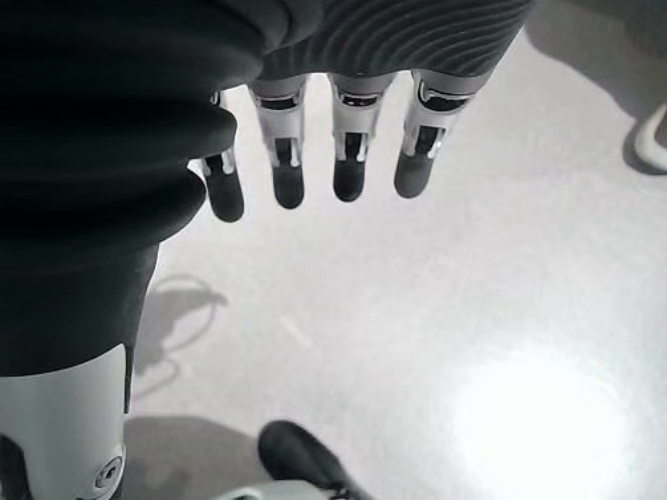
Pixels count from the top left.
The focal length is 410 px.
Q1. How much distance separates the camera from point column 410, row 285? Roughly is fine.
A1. 596 mm.

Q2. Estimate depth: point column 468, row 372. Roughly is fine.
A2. 552 mm.

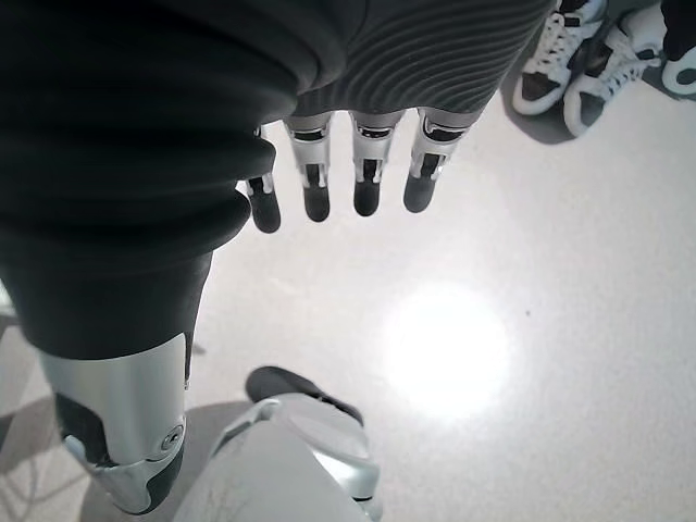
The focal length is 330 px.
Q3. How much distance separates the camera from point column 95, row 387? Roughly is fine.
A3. 52 mm.

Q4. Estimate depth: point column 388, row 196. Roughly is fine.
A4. 696 mm.

